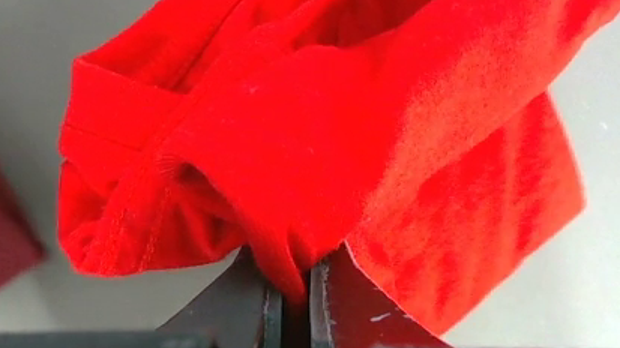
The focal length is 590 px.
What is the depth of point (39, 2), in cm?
24.2
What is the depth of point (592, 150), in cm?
31.1
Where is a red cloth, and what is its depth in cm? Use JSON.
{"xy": [291, 110], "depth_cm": 12.5}
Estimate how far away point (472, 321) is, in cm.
31.2
